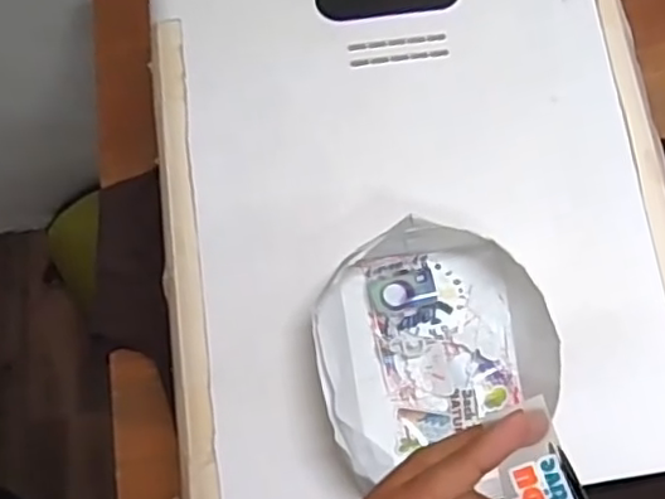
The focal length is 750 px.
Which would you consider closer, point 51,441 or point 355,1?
point 355,1

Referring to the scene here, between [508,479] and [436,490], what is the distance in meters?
0.033

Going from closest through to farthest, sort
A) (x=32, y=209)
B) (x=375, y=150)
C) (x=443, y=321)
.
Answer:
(x=443, y=321) → (x=375, y=150) → (x=32, y=209)

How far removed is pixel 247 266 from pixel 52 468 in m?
1.097

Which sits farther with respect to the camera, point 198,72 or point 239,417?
point 198,72

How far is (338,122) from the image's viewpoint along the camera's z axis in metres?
0.620

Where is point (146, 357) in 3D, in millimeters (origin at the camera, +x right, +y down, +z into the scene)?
(-173, 103, 737)

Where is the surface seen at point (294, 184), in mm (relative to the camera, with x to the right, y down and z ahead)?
(-27, -51, 604)

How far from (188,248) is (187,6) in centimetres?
21.4

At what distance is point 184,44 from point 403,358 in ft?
1.061

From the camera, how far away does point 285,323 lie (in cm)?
56.1

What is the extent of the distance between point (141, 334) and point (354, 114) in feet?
0.994

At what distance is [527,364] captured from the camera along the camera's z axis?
52.2cm

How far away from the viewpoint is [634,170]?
0.576 m

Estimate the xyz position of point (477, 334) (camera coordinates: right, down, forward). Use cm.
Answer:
(10.8, 6.3, 53.9)

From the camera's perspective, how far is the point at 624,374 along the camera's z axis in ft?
1.714

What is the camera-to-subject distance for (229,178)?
60.6 cm

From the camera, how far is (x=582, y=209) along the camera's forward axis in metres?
0.568

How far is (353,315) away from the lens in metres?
0.552

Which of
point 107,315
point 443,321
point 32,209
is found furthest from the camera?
point 32,209

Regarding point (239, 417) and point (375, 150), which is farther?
point (375, 150)

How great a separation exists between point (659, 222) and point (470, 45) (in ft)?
0.698

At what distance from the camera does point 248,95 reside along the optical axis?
0.630m
